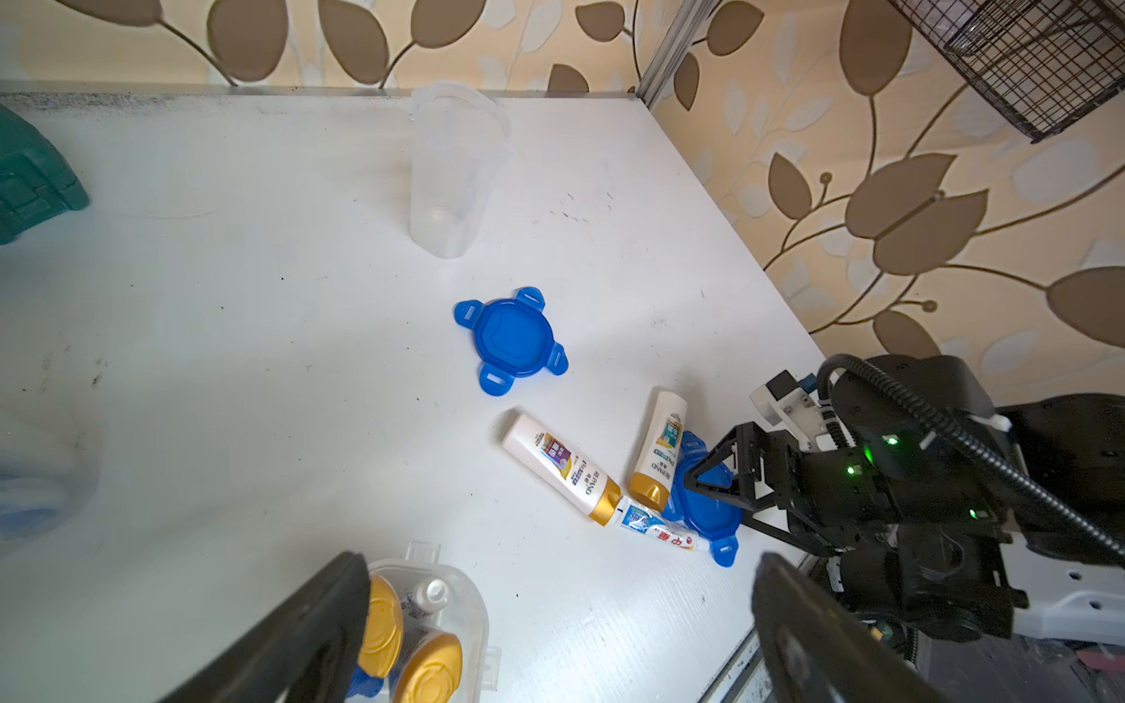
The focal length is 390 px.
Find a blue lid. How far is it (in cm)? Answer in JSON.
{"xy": [517, 347], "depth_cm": 40.6}
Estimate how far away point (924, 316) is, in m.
0.562
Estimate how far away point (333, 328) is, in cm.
35.0
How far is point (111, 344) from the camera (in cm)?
28.5
